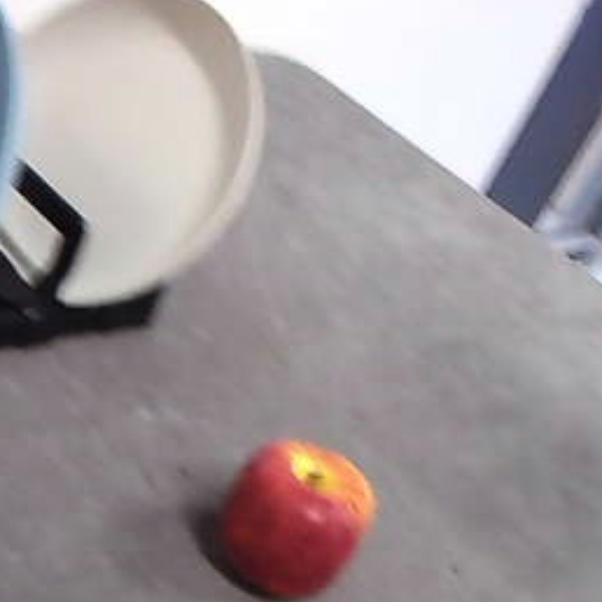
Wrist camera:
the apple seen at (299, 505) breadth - 0.066 metres.
